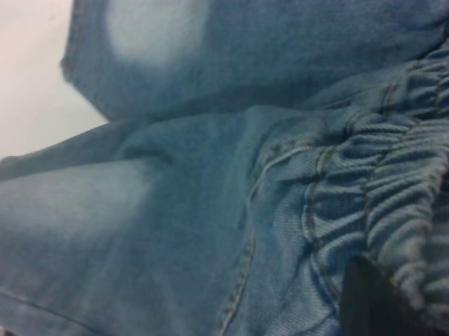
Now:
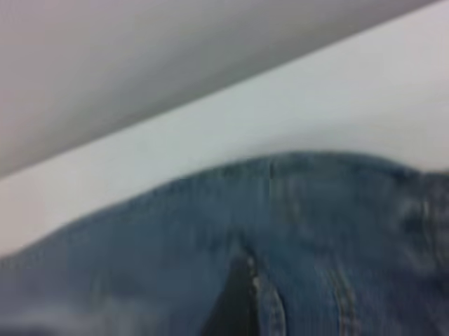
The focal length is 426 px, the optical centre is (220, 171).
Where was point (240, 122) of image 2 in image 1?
out of view
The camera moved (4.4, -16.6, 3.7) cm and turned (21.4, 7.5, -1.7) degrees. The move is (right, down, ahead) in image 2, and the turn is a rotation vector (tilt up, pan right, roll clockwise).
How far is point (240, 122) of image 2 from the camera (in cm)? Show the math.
Match in image 1: out of view, so can't triangulate
Depth ≈ 30.1 cm
